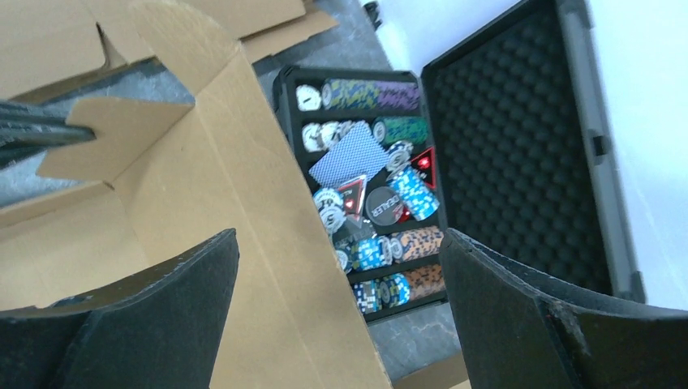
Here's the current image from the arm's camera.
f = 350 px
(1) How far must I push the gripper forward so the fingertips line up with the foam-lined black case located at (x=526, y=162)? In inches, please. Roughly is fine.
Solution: 8
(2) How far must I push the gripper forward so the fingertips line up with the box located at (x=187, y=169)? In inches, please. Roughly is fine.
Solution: 3
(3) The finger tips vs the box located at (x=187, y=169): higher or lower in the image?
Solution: Lower
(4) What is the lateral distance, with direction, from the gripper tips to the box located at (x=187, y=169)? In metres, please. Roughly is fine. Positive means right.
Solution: -0.10
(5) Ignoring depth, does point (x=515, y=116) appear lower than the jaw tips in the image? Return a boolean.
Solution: False
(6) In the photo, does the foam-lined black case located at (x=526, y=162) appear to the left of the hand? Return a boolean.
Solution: False
